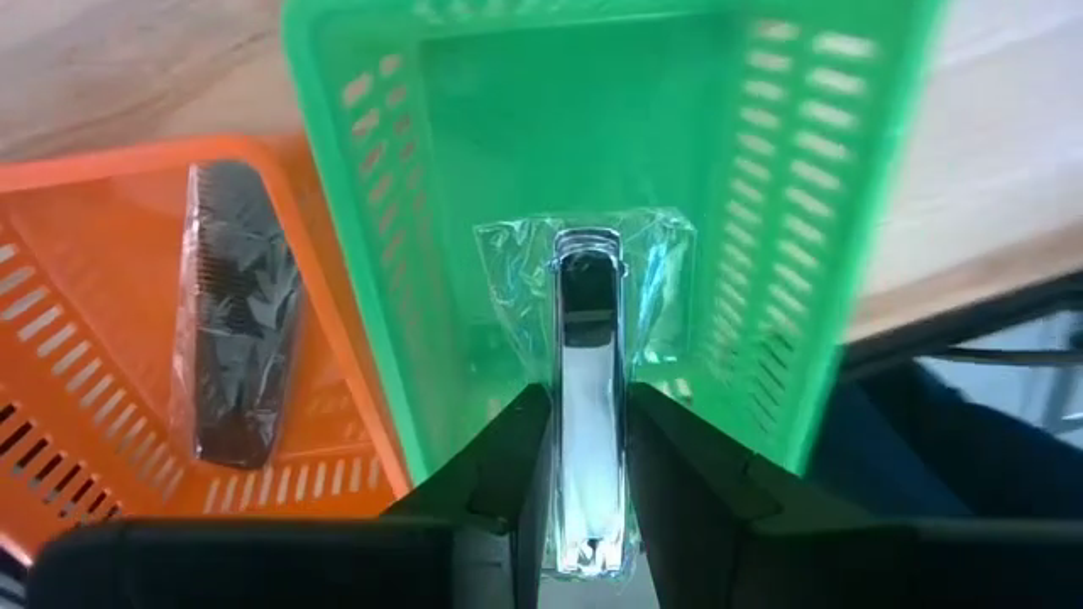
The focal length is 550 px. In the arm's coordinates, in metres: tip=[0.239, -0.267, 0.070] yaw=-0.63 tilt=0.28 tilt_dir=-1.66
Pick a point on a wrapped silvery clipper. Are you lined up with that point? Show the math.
Wrapped silvery clipper: at (586, 354)
Spot straight below the gripper: (595, 405)
Error right in the image ~ -0.002 m
Error up in the image ~ 0.013 m
Image right, in the arm's axes = (cos(yaw), sin(yaw)) = (cos(-0.63), sin(-0.63)) = (0.808, -0.589)
Image up, in the arm's axes = (-sin(yaw), cos(yaw)) = (0.589, 0.808)
Move = error right * image right + error up * image up = -0.002 * (0.808, -0.589) + 0.013 * (0.589, 0.808) = (0.006, 0.012) m
New position = tip + move = (0.239, -0.267) + (0.006, 0.012) = (0.245, -0.255) m
Distance to move = sqrt(0.006**2 + 0.012**2) = 0.013 m
Lined up (within 0.02 m)? 0.013 < 0.02, so yes
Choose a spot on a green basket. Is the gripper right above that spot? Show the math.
Green basket: at (770, 254)
Spot straight below the gripper: (595, 405)
Error right in the image ~ 0.059 m
Error up in the image ~ 0.006 m
Image right, in the arm's axes = (cos(yaw), sin(yaw)) = (cos(-0.63), sin(-0.63)) = (0.808, -0.589)
Image up, in the arm's axes = (-sin(yaw), cos(yaw)) = (0.589, 0.808)
Move = error right * image right + error up * image up = 0.059 * (0.808, -0.589) + 0.006 * (0.589, 0.808) = (0.051, -0.030) m
New position = tip + move = (0.239, -0.267) + (0.051, -0.030) = (0.290, -0.297) m
Distance to move = sqrt(0.051**2 + (-0.030)**2) = 0.059 m
Lined up (within 0.02 m)? 0.059 >= 0.02, so no
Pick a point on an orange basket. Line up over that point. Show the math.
Orange basket: at (102, 220)
Spot straight below the gripper: (595, 405)
Error right in the image ~ -0.127 m
Error up in the image ~ 0.013 m
Image right, in the arm's axes = (cos(yaw), sin(yaw)) = (cos(-0.63), sin(-0.63)) = (0.808, -0.589)
Image up, in the arm's axes = (-sin(yaw), cos(yaw)) = (0.589, 0.808)
Move = error right * image right + error up * image up = -0.127 * (0.808, -0.589) + 0.013 * (0.589, 0.808) = (-0.095, 0.085) m
New position = tip + move = (0.239, -0.267) + (-0.095, 0.085) = (0.144, -0.182) m
Distance to move = sqrt((-0.095)**2 + 0.085**2) = 0.127 m
Already lined up (within 0.02 m)? 0.127 >= 0.02, so no
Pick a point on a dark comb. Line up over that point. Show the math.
Dark comb: at (229, 313)
Spot straight below the gripper: (595, 405)
Error right in the image ~ -0.100 m
Error up in the image ~ -0.020 m (measured in the arm's xy plane; from this camera angle, the point appears above the landing spot)
Image right, in the arm's axes = (cos(yaw), sin(yaw)) = (cos(-0.63), sin(-0.63)) = (0.808, -0.589)
Image up, in the arm's axes = (-sin(yaw), cos(yaw)) = (0.589, 0.808)
Move = error right * image right + error up * image up = -0.100 * (0.808, -0.589) + (-0.020) * (0.589, 0.808) = (-0.093, 0.043) m
New position = tip + move = (0.239, -0.267) + (-0.093, 0.043) = (0.146, -0.224) m
Distance to move = sqrt((-0.093)**2 + 0.043**2) = 0.102 m
Already lined up (within 0.02 m)? 0.102 >= 0.02, so no
